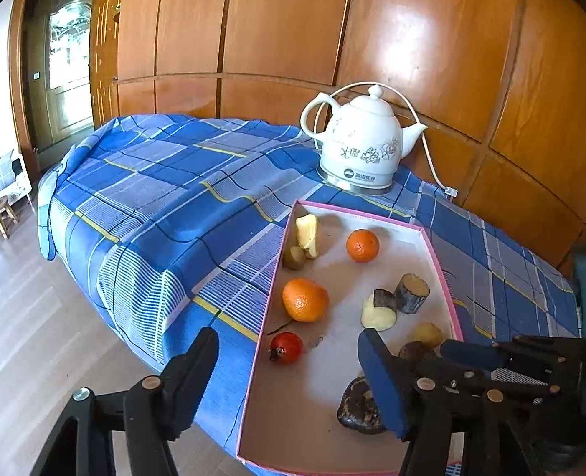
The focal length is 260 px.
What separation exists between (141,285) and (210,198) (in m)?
0.171

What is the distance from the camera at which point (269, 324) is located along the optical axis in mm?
203

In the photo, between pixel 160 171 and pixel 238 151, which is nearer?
pixel 160 171

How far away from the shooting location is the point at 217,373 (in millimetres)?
185

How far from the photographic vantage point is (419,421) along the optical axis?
5.7 centimetres

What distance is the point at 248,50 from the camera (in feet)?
1.934

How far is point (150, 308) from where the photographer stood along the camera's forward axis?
0.214m

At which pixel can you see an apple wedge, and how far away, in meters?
[308, 231], 0.283 meters

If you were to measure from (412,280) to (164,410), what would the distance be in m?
0.253

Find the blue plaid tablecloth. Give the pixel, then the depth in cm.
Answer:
(172,189), 38.8 cm

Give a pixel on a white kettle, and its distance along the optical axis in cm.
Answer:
(362, 143), 39.8 cm

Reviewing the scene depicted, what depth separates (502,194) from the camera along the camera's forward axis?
460mm

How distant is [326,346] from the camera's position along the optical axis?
0.679ft

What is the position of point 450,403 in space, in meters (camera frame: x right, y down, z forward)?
(0.055, 0.055, 0.062)

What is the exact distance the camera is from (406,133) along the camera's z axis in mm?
415

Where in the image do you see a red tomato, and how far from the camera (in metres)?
(286, 348), 0.180 metres

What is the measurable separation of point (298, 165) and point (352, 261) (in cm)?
27.1

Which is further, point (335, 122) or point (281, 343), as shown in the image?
point (335, 122)

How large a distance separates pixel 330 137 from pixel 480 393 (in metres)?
0.431

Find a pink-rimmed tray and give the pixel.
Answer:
(440, 264)

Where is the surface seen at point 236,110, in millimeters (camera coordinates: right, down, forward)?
(-173, -404, 726)

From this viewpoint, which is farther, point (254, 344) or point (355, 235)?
point (355, 235)
